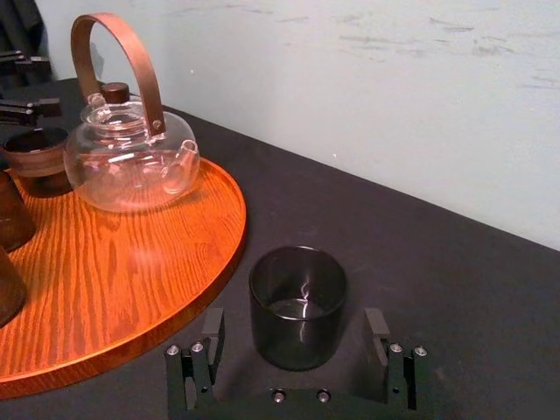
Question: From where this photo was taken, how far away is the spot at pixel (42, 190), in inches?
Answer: 15.5 inches.

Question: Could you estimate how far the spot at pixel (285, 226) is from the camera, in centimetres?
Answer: 37.7 centimetres.

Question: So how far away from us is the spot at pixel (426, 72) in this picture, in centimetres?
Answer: It's about 36.7 centimetres away.

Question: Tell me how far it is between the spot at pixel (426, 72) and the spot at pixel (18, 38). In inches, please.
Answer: Close to 39.8 inches.

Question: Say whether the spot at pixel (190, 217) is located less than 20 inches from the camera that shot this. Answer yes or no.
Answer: yes

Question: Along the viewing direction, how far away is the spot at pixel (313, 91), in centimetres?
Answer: The depth is 46.4 centimetres.

